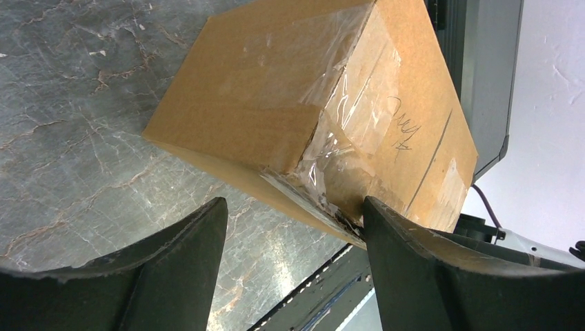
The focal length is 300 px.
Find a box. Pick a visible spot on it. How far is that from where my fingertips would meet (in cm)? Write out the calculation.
Where the fingertips would meet: at (293, 203), depth ≈ 14.9 cm
Box: at (310, 108), depth ≈ 11.2 cm
Ahead = object depth - fingertip depth = 11.2 - 14.9 = -3.7 cm
Right of the fingertips ≈ 0.7 cm
Down from the fingertips ≈ -4.0 cm
Straight-line distance = sqrt(ahead^2 + right^2 + down^2) = sqrt((-3.7)^2 + 0.7^2 + (-4.0)^2) = 5.5 cm
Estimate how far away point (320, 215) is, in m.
0.13
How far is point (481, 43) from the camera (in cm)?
39.0
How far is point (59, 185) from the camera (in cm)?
18.4
